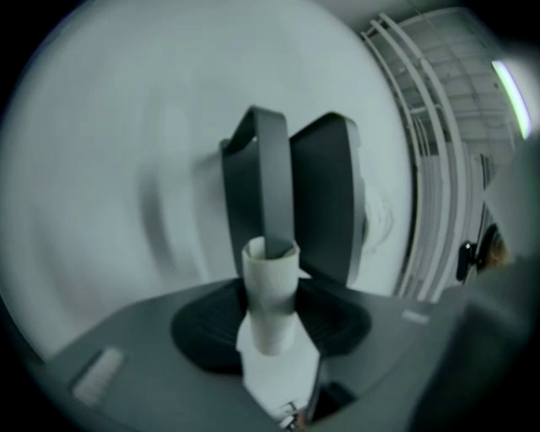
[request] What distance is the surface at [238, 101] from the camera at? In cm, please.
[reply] Roughly 12.6 centimetres.
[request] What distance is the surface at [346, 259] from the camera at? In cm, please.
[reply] Roughly 8.9 centimetres.
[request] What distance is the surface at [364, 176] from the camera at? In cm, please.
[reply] Roughly 26.8 centimetres.
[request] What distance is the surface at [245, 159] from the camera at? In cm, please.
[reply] Roughly 13.4 centimetres.
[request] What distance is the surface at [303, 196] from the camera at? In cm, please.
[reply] Roughly 12.8 centimetres.
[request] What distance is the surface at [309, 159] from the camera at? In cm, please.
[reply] Roughly 11.2 centimetres.
